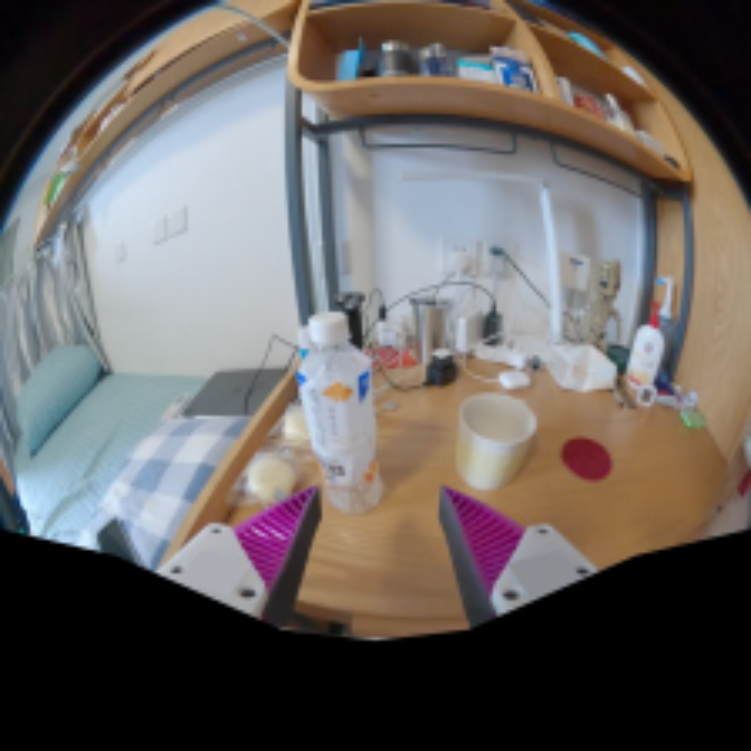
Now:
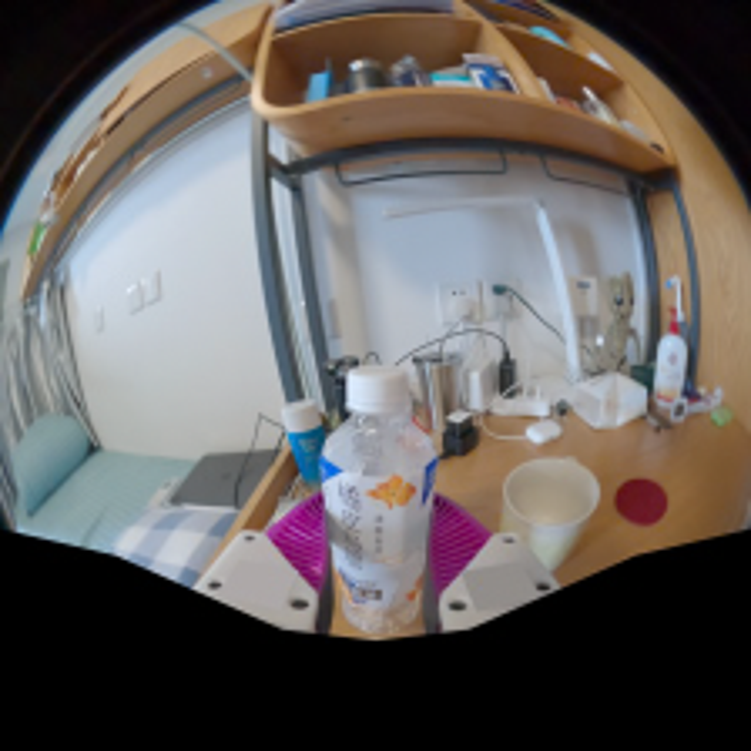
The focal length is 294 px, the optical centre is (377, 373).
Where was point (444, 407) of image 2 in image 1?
[432, 343]
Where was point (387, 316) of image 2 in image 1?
[393, 261]
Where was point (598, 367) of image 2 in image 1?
[578, 336]
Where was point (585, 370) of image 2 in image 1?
[565, 336]
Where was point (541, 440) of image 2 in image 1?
[510, 386]
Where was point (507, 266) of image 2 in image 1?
[507, 232]
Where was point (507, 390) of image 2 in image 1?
[488, 338]
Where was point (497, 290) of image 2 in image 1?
[494, 251]
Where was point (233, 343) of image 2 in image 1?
[253, 272]
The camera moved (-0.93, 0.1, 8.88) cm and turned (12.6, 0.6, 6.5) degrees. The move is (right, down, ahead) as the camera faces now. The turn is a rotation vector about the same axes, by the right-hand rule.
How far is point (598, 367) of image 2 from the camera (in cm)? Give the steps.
Same point in image 1: (578, 336)
Lens distortion: too large to triangulate
Depth by eye ~ 47.3 cm
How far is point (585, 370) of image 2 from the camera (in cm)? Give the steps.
Same point in image 1: (565, 336)
Lens distortion: too large to triangulate
Depth by eye ~ 50.5 cm
